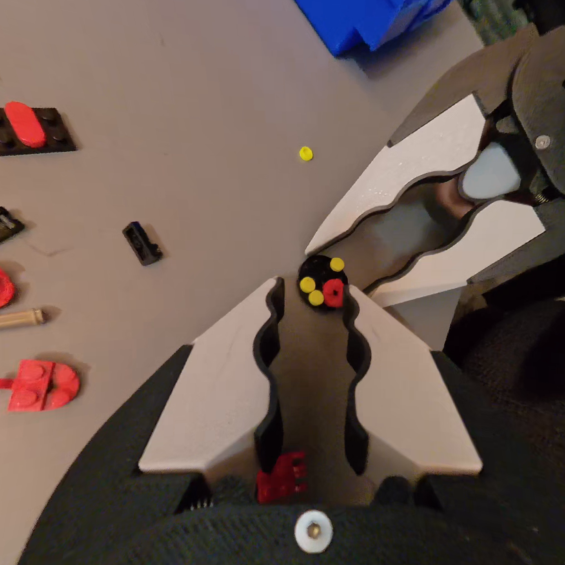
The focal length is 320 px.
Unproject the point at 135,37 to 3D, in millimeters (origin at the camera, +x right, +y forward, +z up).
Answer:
(-67, 174, 114)

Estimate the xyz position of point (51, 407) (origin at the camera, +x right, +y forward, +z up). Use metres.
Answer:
(-0.076, 0.111, -0.043)

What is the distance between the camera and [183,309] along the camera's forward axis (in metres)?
0.143

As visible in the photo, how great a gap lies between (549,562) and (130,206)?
0.168m

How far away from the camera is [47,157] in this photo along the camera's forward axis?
0.459 feet

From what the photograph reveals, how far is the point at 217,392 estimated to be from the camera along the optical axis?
79 millimetres

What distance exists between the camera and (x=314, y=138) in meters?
0.212

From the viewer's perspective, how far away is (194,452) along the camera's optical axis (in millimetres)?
65

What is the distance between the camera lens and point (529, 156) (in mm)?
137

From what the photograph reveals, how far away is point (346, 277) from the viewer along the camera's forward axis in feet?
0.576

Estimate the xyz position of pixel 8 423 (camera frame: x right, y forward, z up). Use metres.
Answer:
(-0.086, 0.108, -0.047)

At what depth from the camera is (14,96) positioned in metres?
0.142

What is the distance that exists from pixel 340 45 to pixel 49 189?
206 mm

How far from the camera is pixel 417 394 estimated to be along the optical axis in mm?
73
